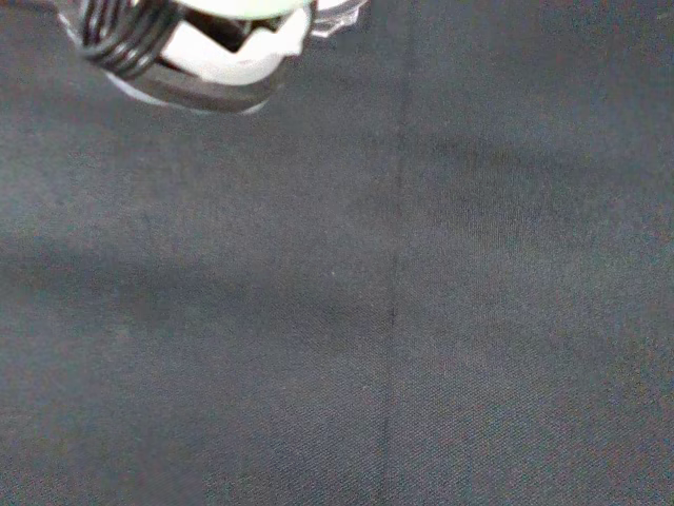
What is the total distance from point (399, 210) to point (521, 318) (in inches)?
2.26

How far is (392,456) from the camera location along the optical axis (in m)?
0.19

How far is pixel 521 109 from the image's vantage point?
0.871ft

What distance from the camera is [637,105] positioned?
27.1cm

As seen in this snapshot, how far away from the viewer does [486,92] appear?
10.60 inches

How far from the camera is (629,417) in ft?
0.65

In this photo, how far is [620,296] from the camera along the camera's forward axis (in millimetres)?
220

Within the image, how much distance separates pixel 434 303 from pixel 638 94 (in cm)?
14.0

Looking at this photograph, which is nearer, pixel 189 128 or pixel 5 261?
pixel 5 261

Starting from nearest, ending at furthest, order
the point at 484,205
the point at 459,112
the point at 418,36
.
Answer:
the point at 484,205, the point at 459,112, the point at 418,36

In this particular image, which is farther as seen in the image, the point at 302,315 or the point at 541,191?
the point at 541,191

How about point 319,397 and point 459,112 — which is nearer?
point 319,397

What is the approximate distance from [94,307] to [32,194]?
0.172ft

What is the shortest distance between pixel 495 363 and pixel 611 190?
0.293ft

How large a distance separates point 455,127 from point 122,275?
0.455 ft

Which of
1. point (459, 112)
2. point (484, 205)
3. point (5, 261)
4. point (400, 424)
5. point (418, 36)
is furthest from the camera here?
point (418, 36)

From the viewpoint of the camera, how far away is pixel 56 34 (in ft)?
0.89

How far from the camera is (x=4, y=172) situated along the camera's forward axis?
23.1 cm

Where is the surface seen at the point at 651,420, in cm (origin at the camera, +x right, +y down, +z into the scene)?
(9.5, 5.1, 19.7)

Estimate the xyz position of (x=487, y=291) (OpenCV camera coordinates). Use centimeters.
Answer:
(5.0, 1.3, 21.8)

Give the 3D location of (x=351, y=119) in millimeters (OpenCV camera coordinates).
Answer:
(5, -54, 256)

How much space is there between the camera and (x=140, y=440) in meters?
0.18

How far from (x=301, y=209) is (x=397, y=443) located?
89 millimetres
